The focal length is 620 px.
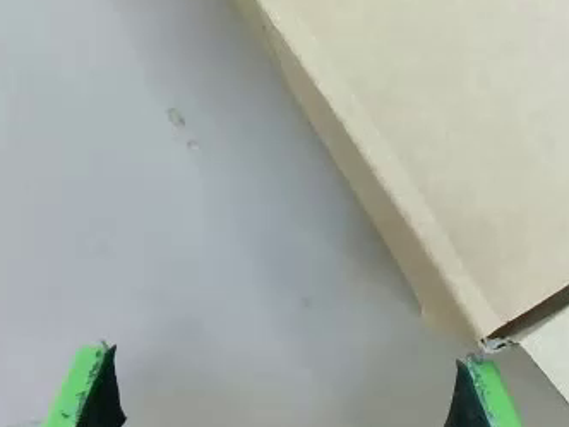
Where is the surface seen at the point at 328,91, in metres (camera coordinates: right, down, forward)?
(0.010, -0.026, 0.132)

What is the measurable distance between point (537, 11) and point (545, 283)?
0.060 meters

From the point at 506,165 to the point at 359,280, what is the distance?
11.5cm

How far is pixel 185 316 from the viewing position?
0.238 meters

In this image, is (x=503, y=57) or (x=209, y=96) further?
(x=209, y=96)

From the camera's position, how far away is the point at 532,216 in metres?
0.124

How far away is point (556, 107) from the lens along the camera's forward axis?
0.411 feet

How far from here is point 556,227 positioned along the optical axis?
12.3 centimetres

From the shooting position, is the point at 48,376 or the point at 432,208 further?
the point at 48,376

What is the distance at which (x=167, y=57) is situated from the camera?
9.79 inches

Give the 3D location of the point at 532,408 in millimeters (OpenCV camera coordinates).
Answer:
(97, 76, 222)

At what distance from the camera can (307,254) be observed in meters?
0.236

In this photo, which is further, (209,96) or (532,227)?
(209,96)

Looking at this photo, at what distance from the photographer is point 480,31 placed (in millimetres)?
129

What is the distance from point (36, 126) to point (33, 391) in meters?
0.114

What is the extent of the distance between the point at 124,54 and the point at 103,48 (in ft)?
0.033

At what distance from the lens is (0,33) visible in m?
0.258

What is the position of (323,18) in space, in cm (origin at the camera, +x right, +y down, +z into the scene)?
(0.9, -4.3, 13.4)

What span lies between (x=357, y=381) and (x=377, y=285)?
0.037 metres

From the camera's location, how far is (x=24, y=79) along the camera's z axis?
25.4 cm

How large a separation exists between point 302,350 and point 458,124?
0.131 m
